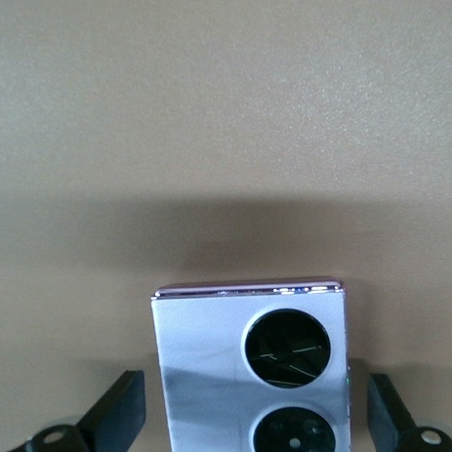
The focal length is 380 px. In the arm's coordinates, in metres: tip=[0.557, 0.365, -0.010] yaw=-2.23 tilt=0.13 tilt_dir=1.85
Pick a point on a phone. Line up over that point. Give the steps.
Phone: pixel (250, 382)
Where the gripper would land: (257, 381)
Gap right in the picture ~ 0.001 m
Gap up in the picture ~ 0.011 m
Picture right, in the arm's axes = (cos(yaw), sin(yaw)) = (cos(-2.23), sin(-2.23)) = (-0.612, -0.790)
Picture up, in the arm's axes = (-sin(yaw), cos(yaw)) = (0.790, -0.612)
Move = gap right * picture right + gap up * picture up = 0.001 * (-0.612, -0.790) + 0.011 * (0.790, -0.612) = (0.008, -0.008) m
Target = tip + move = (0.557, 0.365) + (0.008, -0.008) = (0.565, 0.357) m
Distance to move = sqrt(0.008**2 + (-0.008)**2) = 0.011 m
Already lined up (within 0.02 m)? 0.011 < 0.02, so yes
